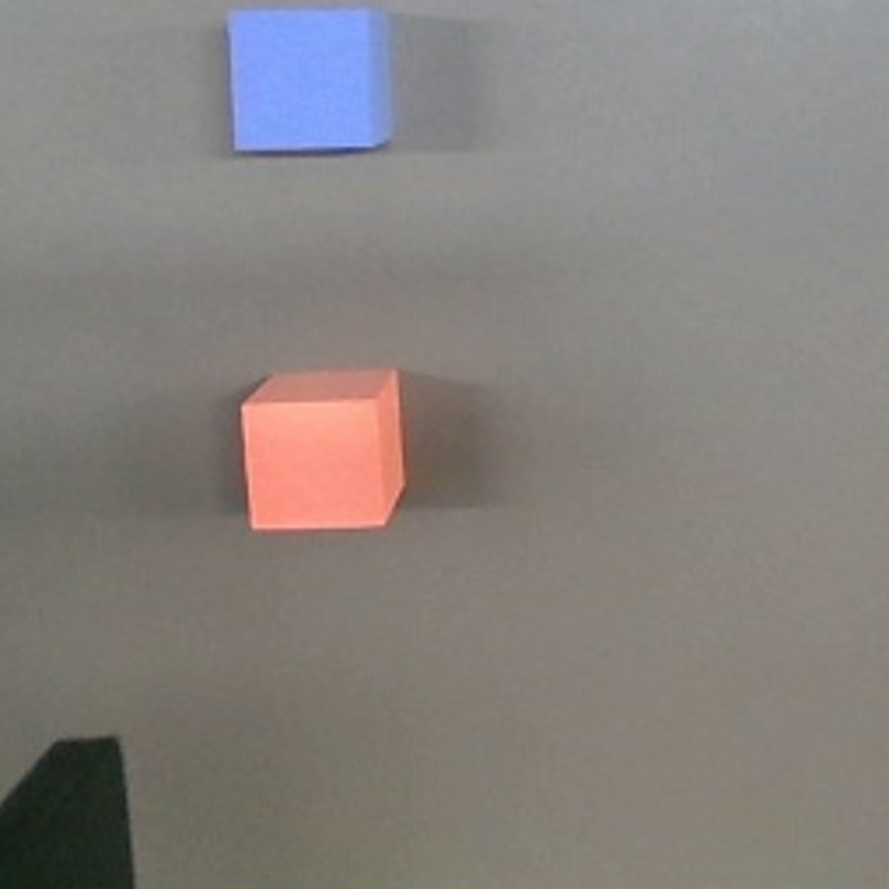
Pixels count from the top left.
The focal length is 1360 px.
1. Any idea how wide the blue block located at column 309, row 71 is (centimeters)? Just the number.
6.7
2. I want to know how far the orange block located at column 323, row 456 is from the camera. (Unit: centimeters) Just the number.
61.3
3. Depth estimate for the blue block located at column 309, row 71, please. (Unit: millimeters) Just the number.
582
